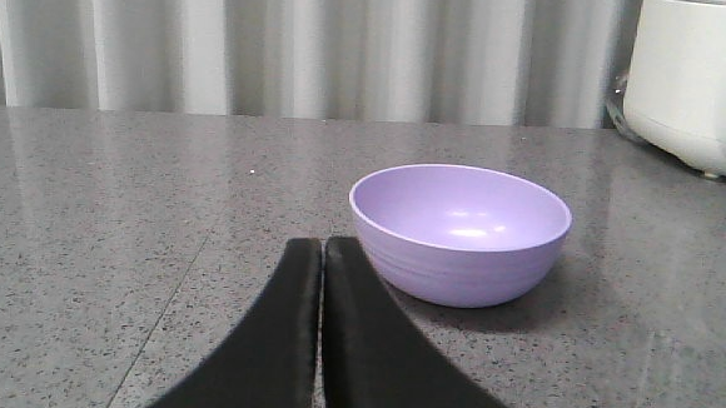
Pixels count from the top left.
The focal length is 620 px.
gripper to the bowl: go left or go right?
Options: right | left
right
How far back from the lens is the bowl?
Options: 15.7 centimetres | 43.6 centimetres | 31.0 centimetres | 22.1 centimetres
43.6 centimetres
